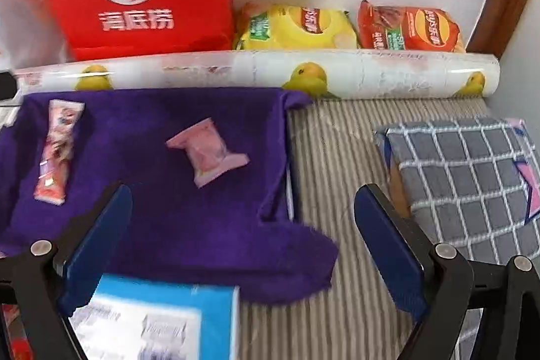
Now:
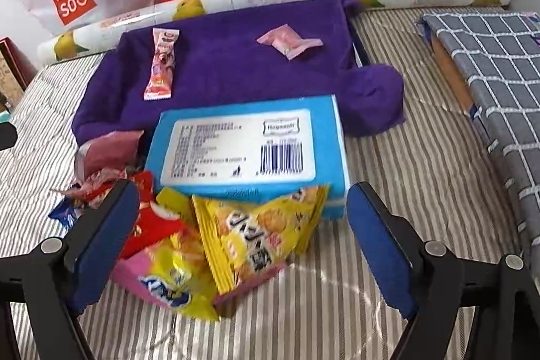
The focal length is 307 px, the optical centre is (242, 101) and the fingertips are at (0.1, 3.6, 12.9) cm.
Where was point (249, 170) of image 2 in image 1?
out of view
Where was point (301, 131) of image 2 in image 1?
[187, 341]
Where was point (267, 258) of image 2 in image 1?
out of view
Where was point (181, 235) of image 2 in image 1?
out of view
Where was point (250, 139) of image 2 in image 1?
[128, 337]
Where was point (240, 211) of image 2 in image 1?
out of view
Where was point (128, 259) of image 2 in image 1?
out of view
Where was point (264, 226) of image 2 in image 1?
out of view
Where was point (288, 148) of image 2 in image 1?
out of view
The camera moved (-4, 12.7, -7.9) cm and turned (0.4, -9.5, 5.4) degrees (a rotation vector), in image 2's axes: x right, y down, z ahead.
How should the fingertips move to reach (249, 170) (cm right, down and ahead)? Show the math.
In image 1: out of view, so can't triangulate
Depth by eye ≈ 21.0 cm
Right of the camera = (x − centre x) × depth ÷ focal length = (249 − 242) × 21.0 ÷ 307 = 0.5 cm
Down from the camera = (y − centre y) × depth ÷ focal length = (170 − 101) × 21.0 ÷ 307 = 4.7 cm
From the fingertips = (right, down, depth) − fingertips = (0.5, 4.7, 21.0) − (0.1, 3.6, 12.9) = (0.4, 1.1, 8.1) cm
Is that point where the fingertips would close? no
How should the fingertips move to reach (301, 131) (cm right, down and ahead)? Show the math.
In image 1: (187, 341)
Lens distortion: too large to triangulate
Depth by eye ≈ 22.3 cm
Right of the camera = (x − centre x) × depth ÷ focal length = (301 − 242) × 22.3 ÷ 307 = 4.3 cm
Down from the camera = (y − centre y) × depth ÷ focal length = (131 − 101) × 22.3 ÷ 307 = 2.2 cm
From the fingertips = (right, down, depth) − fingertips = (4.3, 2.2, 22.3) − (0.1, 3.6, 12.9) = (4.2, -1.4, 9.4) cm
Is that point where the fingertips would close? no
